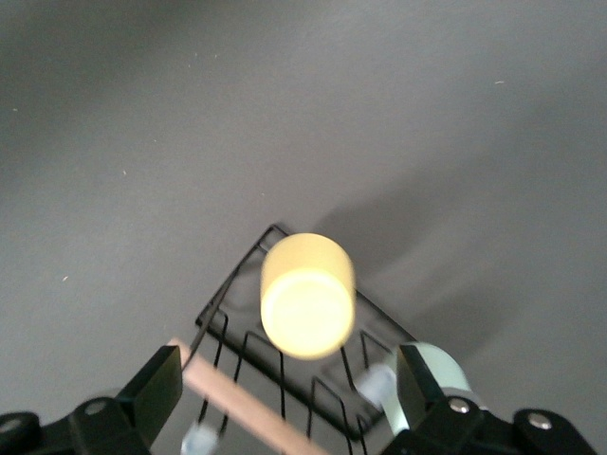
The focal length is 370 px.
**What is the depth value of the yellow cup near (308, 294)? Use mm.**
218

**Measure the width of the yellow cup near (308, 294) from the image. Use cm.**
5.8

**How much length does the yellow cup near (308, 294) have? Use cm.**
8.9

